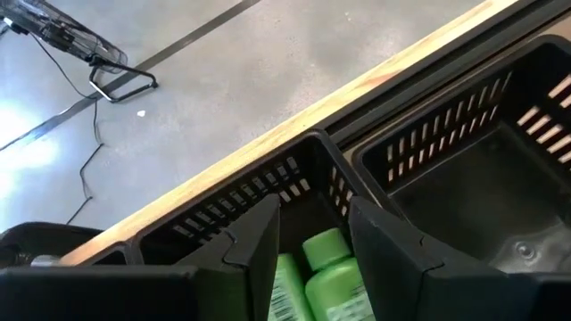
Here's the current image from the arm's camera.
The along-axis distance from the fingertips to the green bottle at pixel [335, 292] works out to 1.0 cm.
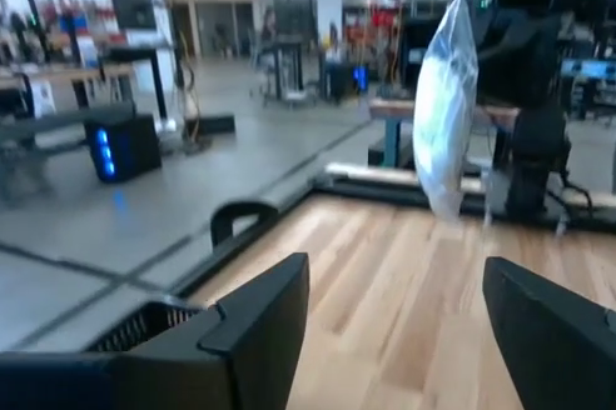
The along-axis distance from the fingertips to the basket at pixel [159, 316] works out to 21.7 cm.
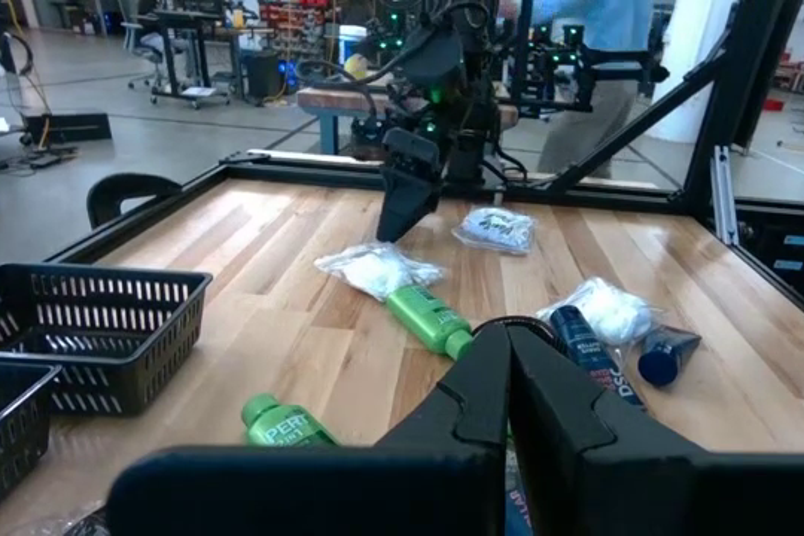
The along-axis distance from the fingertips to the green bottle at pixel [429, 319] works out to 25.8 cm.
